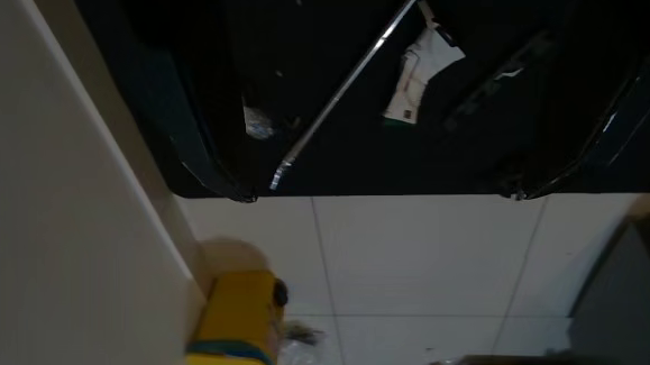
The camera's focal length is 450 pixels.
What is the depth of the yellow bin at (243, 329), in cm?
102.1
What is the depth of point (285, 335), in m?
1.262
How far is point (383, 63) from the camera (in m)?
0.651
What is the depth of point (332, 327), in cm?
125.0
